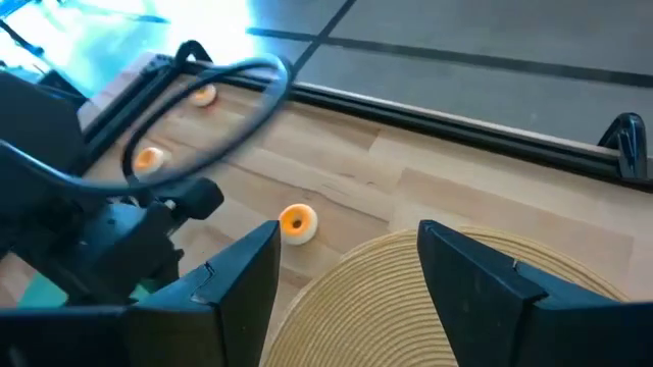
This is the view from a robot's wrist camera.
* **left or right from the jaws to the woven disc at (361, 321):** right
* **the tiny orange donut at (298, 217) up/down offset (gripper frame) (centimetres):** down: 12.0
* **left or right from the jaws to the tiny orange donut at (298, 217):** left
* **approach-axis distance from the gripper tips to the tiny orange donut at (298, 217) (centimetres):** 25.3
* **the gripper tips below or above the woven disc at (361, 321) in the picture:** above
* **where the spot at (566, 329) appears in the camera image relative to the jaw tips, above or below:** below
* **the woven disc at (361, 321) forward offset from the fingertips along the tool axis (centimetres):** 15.7
